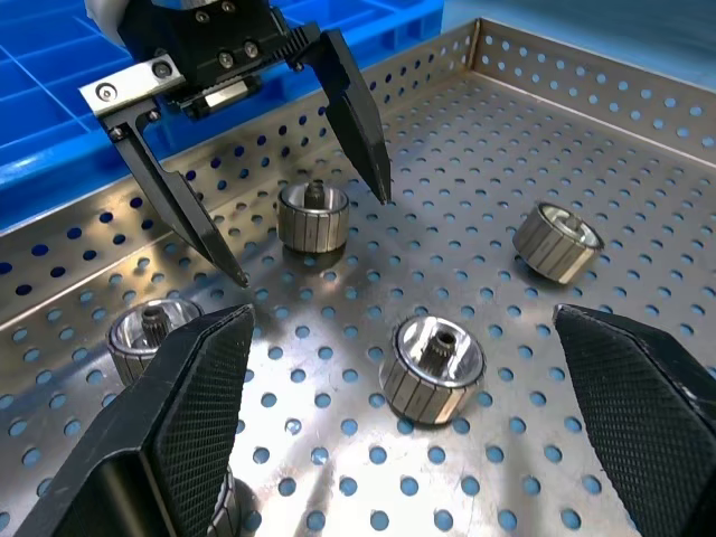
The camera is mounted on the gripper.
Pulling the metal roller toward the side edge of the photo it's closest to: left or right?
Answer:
right
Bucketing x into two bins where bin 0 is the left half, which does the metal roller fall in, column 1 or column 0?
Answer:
column 1
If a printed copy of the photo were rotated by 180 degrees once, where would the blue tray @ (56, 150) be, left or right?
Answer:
right
